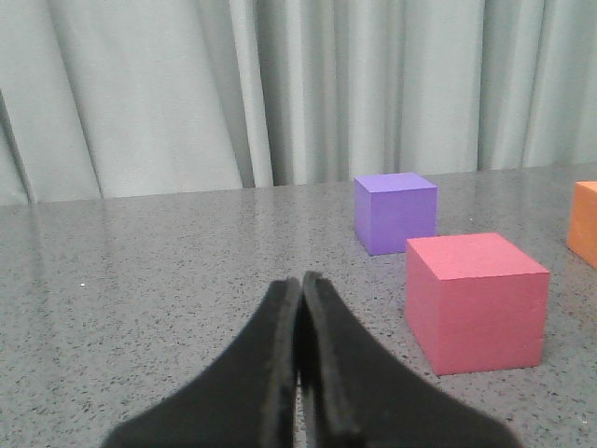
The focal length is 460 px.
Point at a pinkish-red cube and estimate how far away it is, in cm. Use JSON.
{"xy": [478, 293], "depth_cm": 24.2}
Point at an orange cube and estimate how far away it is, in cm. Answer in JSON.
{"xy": [583, 217], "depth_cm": 38.1}
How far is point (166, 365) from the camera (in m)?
0.276
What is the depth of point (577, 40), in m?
0.656
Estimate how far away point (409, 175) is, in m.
0.449
